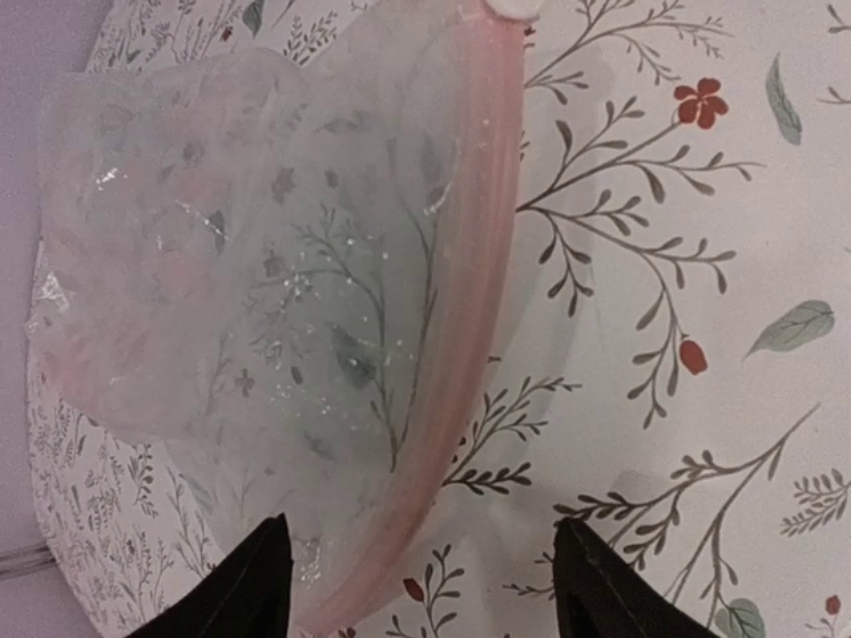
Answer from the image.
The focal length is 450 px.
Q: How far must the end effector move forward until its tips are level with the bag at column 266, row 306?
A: ~11.4 cm
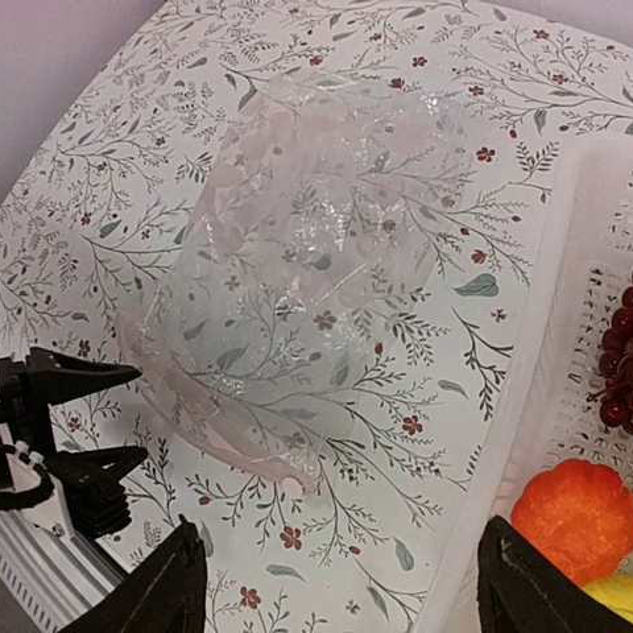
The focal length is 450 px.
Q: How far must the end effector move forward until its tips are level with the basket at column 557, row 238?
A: ~15.2 cm
